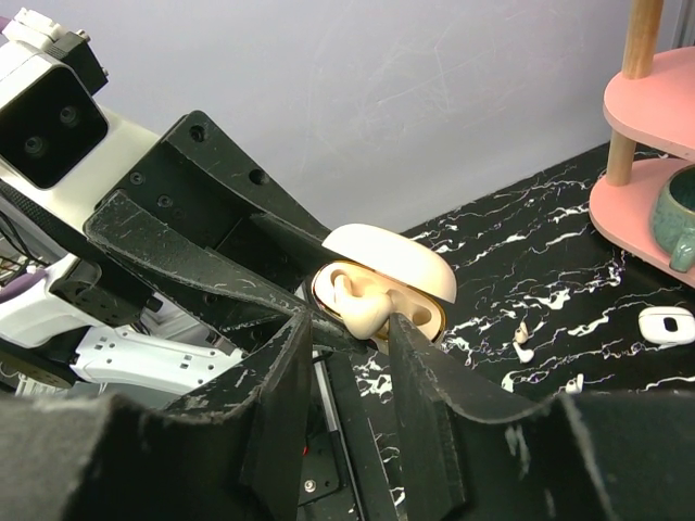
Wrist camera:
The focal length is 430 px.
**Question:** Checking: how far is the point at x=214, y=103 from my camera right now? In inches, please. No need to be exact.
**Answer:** 22

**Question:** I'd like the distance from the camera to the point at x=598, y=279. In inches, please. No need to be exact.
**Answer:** 22

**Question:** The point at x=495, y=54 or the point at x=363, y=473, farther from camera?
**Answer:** point at x=495, y=54

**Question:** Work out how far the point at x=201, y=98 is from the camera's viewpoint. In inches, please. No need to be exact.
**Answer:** 22

